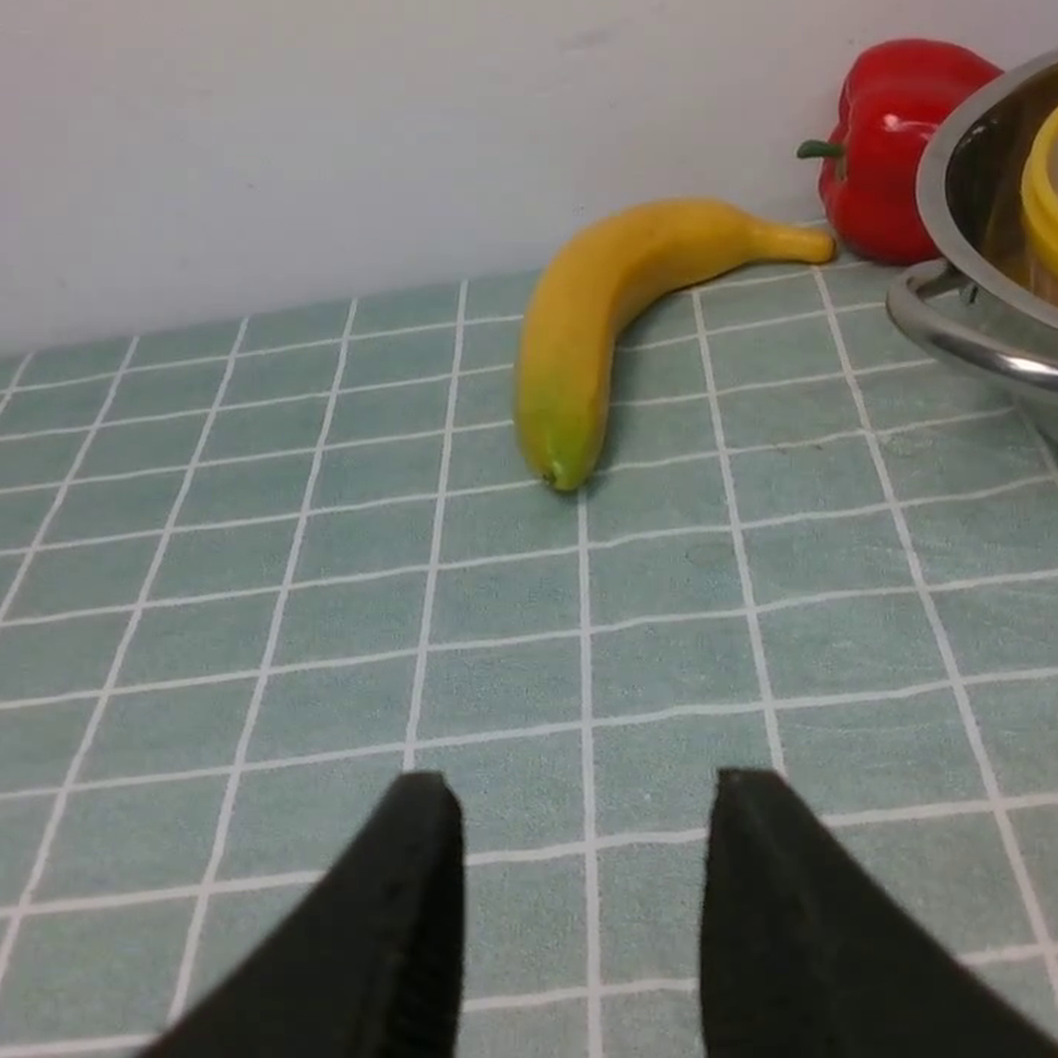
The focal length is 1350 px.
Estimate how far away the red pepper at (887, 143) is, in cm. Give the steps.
True size ≈ 7.8 cm
Opposite edges: (851, 249), (924, 39)
Apparent size = √((924 - 851)² + (249 - 39)²) = 222 px
Distance = focal length · true size / apparent size = 1350 · 7.8 / 222 = 47.4 cm
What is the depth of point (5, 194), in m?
0.524
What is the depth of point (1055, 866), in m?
0.292
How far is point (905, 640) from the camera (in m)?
0.352
